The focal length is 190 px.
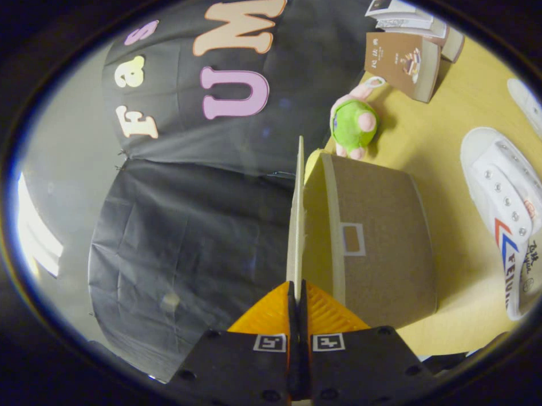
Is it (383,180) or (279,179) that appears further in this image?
(279,179)

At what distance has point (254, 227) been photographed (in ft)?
2.958

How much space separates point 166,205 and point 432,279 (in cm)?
109.4

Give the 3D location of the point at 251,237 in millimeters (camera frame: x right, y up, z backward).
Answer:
(-95, -185, -871)

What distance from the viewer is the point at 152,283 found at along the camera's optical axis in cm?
68.3

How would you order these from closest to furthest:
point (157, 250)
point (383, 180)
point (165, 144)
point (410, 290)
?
point (410, 290) → point (383, 180) → point (157, 250) → point (165, 144)

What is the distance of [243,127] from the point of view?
841mm

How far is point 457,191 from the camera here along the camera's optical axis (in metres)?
0.159

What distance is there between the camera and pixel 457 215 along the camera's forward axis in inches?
6.22

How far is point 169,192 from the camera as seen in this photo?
0.962 m

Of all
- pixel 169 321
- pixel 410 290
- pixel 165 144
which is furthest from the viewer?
pixel 165 144

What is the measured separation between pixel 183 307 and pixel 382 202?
0.874 metres

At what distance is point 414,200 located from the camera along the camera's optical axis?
8.66 inches

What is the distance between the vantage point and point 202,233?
0.855 m

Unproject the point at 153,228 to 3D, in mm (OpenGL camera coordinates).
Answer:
(-624, -141, -838)

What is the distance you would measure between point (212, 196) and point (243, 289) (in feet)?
1.833

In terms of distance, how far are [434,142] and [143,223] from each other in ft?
3.842

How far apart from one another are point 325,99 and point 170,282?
113.3 cm

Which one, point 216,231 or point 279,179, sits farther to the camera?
point 279,179

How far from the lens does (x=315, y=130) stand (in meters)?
0.789

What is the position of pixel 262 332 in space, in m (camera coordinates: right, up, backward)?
(-0.007, -0.072, -0.071)

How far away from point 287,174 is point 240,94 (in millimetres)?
577

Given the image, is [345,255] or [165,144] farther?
[165,144]
